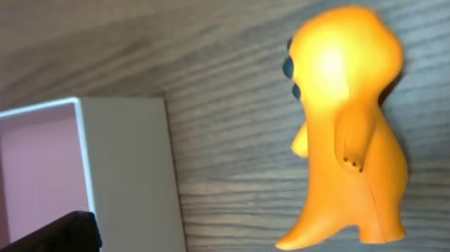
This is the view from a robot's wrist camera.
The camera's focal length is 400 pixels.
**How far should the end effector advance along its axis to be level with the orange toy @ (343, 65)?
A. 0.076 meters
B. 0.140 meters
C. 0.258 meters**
B.

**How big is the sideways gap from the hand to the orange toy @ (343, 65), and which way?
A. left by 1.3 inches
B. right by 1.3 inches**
B.

